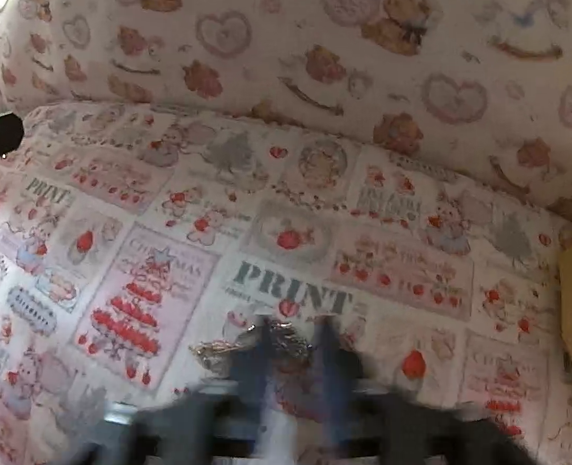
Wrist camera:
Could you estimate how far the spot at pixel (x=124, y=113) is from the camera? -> roughly 215 millimeters
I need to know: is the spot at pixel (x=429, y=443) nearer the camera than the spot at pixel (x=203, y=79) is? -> yes
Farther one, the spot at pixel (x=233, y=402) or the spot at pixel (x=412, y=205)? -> the spot at pixel (x=412, y=205)
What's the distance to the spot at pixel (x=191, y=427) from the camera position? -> roughly 63 millimeters
